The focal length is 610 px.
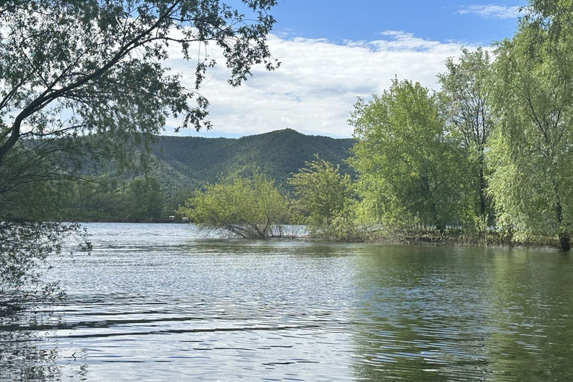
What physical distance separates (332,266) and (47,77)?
2069 centimetres

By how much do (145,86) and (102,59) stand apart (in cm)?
111

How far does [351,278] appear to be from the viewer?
24154 mm

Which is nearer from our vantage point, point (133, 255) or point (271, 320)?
point (271, 320)

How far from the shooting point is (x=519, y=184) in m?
36.3

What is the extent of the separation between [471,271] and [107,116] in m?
20.1

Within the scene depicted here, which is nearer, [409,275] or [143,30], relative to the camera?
[143,30]

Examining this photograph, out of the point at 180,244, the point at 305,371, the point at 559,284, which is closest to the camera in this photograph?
the point at 305,371

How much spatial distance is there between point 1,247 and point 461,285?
1519 centimetres

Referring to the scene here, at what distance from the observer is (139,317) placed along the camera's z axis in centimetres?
1482

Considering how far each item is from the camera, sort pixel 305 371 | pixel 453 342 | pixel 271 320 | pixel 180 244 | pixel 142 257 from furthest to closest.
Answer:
1. pixel 180 244
2. pixel 142 257
3. pixel 271 320
4. pixel 453 342
5. pixel 305 371

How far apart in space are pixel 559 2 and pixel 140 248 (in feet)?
121

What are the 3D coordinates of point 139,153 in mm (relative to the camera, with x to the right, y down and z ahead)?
(-2807, -719, 11705)

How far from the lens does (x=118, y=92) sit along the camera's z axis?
10582mm

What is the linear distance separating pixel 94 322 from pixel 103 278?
10182 mm

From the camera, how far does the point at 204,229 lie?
6416cm

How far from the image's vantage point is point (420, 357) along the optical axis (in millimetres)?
10419

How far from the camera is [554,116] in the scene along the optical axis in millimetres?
36913

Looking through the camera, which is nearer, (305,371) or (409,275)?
(305,371)

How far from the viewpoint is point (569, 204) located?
34.8 meters

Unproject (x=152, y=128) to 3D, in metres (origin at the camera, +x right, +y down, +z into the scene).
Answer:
(-2.42, -1.13, 11.10)

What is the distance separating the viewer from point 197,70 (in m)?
10.7

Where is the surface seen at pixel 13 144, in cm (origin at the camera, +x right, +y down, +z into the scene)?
(-499, -85, 1128)
